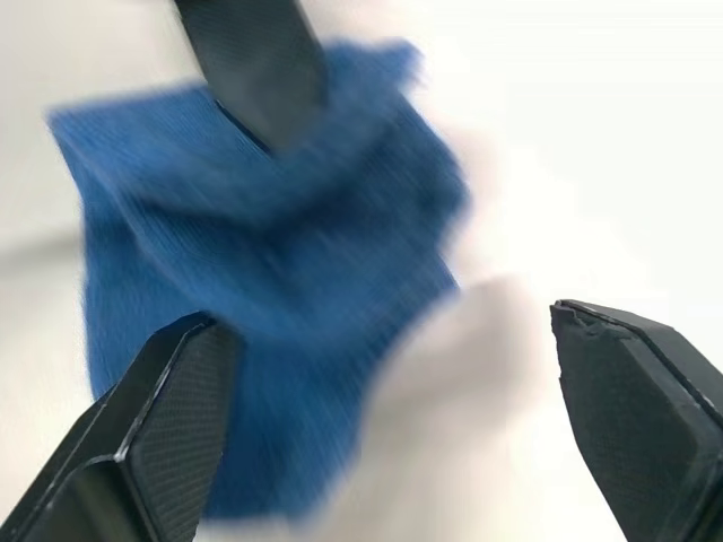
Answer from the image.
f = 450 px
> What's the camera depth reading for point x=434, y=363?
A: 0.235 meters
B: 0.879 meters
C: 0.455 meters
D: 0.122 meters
D
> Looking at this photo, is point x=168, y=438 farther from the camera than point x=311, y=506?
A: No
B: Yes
A
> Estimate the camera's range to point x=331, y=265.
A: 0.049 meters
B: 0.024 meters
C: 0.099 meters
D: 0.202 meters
C
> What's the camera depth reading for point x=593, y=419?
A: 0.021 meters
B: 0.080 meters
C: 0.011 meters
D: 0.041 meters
B
